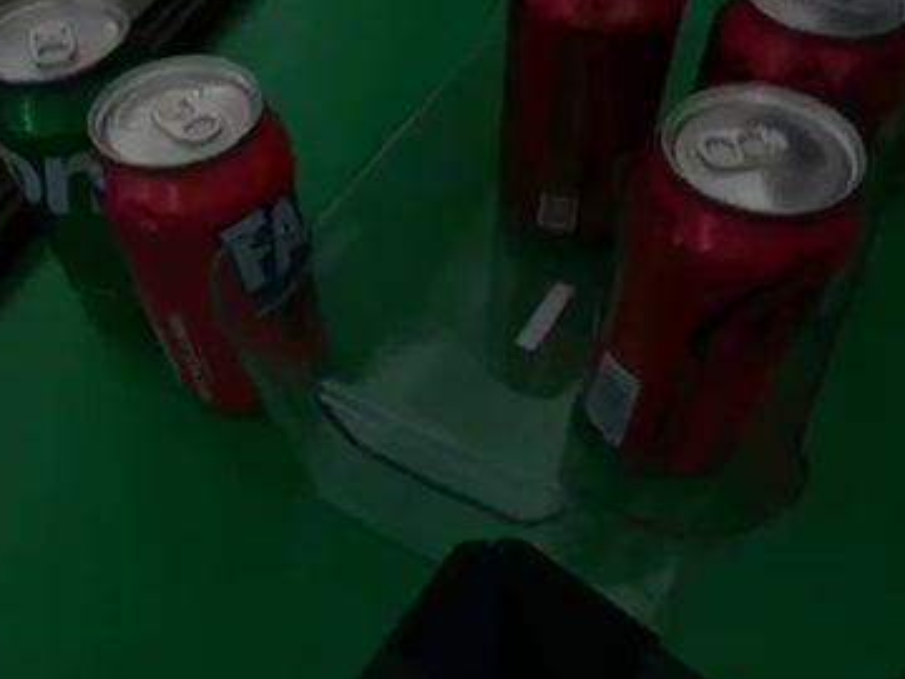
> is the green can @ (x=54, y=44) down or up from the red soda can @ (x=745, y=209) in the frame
up
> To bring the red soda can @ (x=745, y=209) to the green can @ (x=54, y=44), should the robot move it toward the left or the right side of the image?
left
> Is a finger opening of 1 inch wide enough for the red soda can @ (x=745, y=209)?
Nope.
